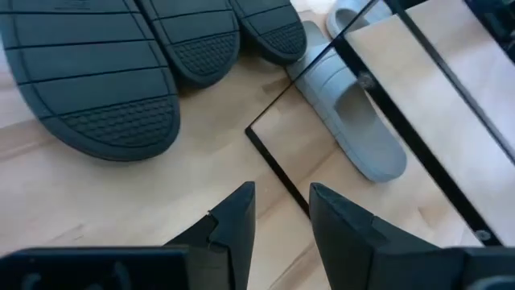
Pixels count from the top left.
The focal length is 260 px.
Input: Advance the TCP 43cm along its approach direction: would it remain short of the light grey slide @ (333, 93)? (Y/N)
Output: N.
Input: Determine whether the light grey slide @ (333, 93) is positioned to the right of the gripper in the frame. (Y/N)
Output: Y.
